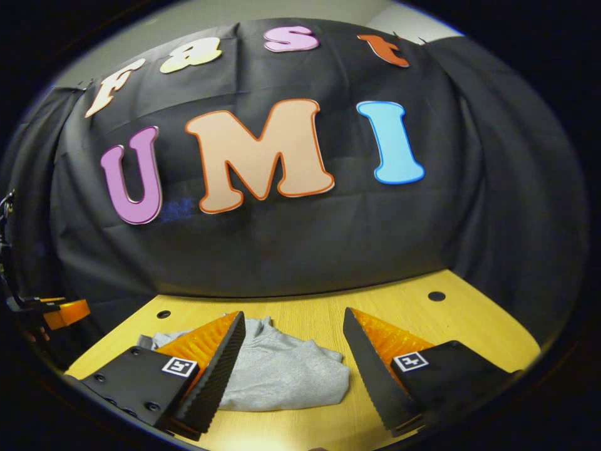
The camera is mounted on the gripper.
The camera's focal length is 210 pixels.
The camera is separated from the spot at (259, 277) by 53.9 cm.
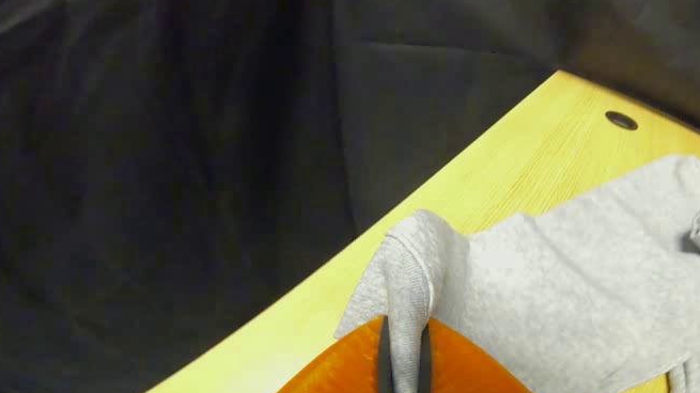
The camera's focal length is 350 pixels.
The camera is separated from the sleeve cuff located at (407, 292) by 14.0 cm.
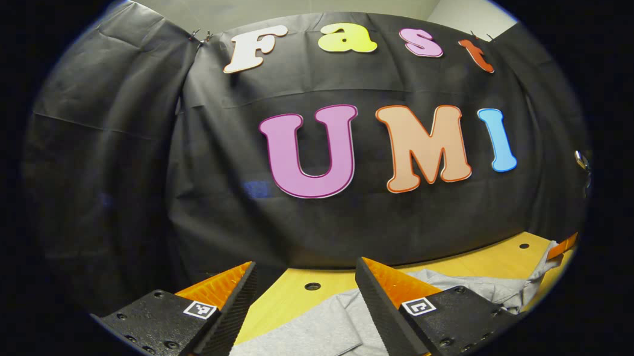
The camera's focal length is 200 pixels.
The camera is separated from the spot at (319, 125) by 59.9 cm.
